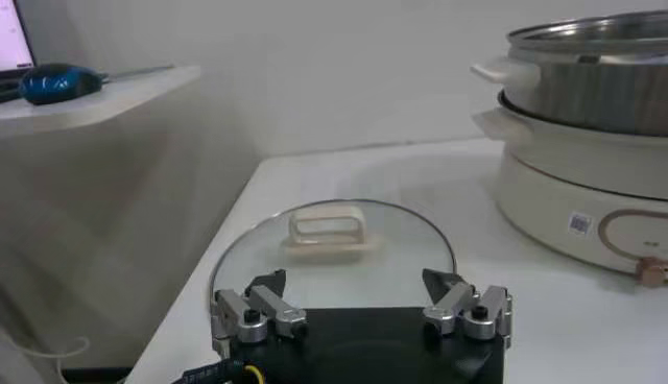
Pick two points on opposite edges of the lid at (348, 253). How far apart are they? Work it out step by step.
Actual size ≈ 28.7 cm
Endpoints: (223, 253), (452, 253)
Size in the image = 452 - 223 = 229 px
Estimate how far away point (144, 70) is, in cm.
55.2
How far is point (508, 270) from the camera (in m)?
0.36
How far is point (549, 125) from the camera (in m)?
0.32
